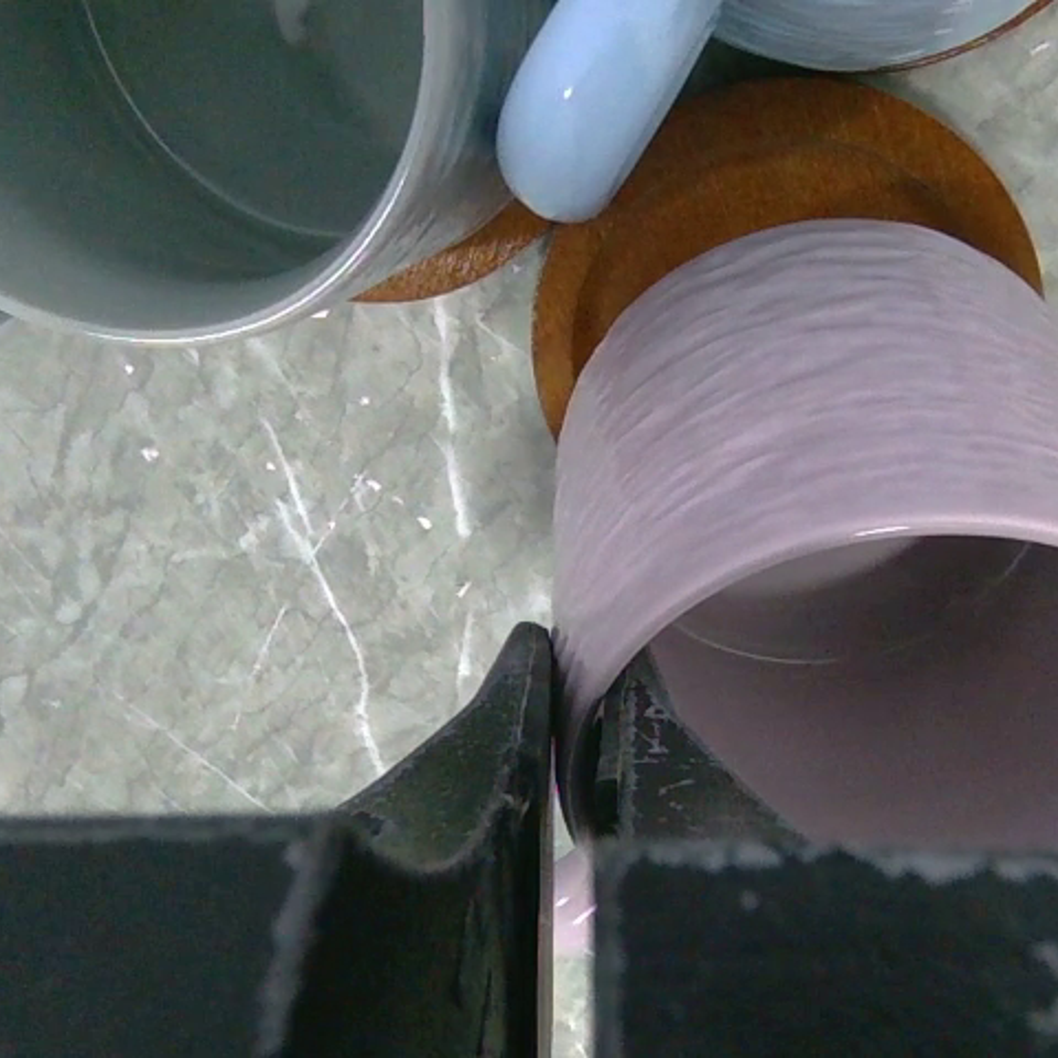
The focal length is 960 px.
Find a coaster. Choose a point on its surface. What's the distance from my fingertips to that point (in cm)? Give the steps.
Where the fingertips would meet: pixel (593, 647), depth: about 14.9 cm
Coaster: pixel (801, 148), depth: about 18.8 cm
Ahead = object depth - fingertip depth = 18.8 - 14.9 = 3.9 cm
Right of the fingertips: about 4.0 cm
Down from the fingertips: about -9.4 cm
Total distance = sqrt(ahead^2 + right^2 + down^2) = sqrt(3.9^2 + 4.0^2 + (-9.4)^2) = 10.9 cm
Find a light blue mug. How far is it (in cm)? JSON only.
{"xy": [611, 56], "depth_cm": 11.3}
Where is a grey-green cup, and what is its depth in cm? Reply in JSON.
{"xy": [137, 170], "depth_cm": 18.4}
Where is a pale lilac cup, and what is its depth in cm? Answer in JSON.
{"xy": [1028, 673], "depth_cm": 16.9}
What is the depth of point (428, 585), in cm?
25.5
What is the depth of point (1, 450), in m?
0.25
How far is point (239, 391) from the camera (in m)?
0.24
